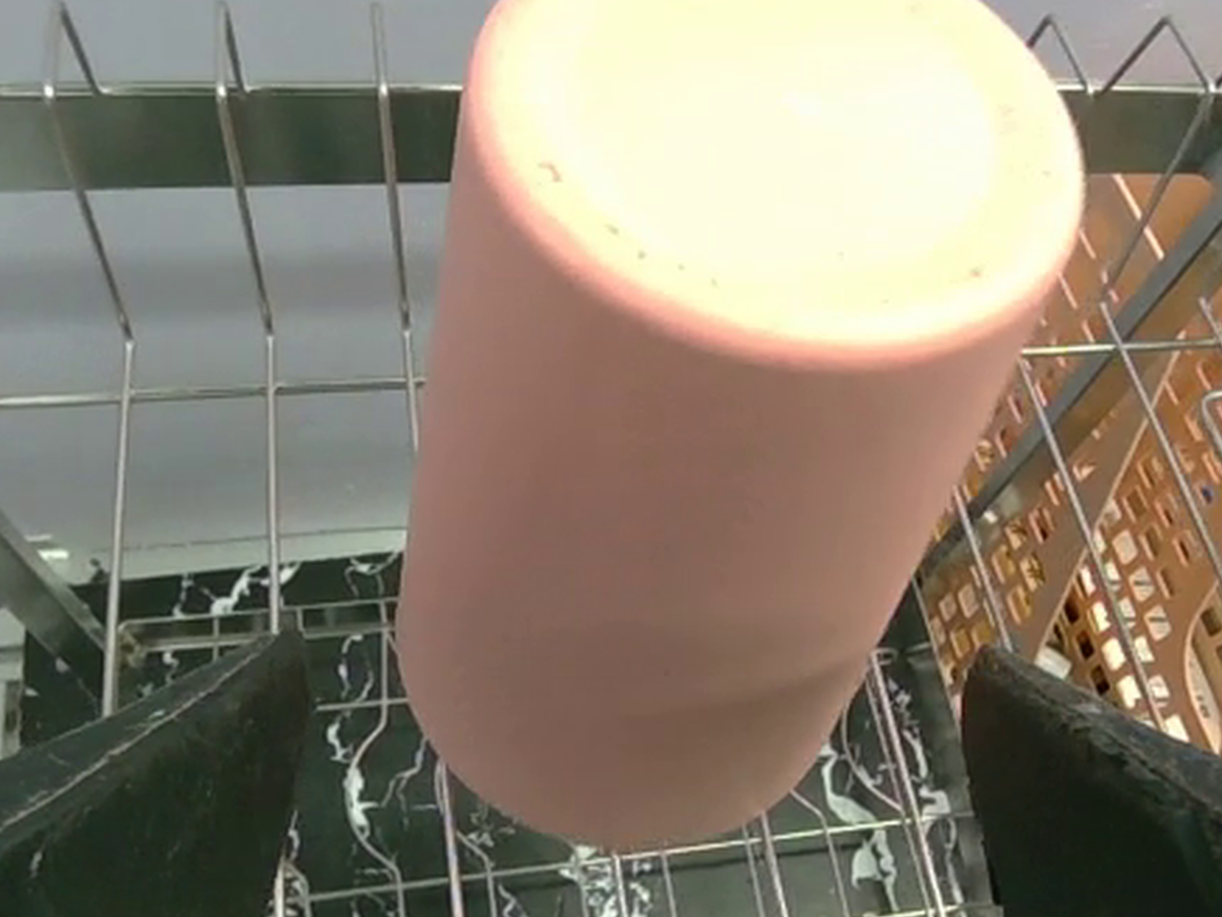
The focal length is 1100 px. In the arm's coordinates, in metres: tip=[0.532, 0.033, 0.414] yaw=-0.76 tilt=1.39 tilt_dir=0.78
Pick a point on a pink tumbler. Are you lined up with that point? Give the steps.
Pink tumbler: pixel (766, 211)
Spot straight below the gripper: (630, 665)
Offset right in the image: about 0.002 m
Offset up in the image: about 0.016 m
Image right, in the arm's axes = (cos(yaw), sin(yaw)) = (cos(-0.76), sin(-0.76)) = (0.725, -0.689)
Image up, in the arm's axes = (-sin(yaw), cos(yaw)) = (0.689, 0.725)
Move = offset right * image right + offset up * image up = 0.002 * (0.725, -0.689) + 0.016 * (0.689, 0.725) = (0.012, 0.010) m
New position = tip + move = (0.532, 0.033) + (0.012, 0.010) = (0.544, 0.043) m
Length of the move = sqrt(0.012^2 + 0.010^2) = 0.016 m
Lined up (within 0.02 m)? 0.016 < 0.02, so yes
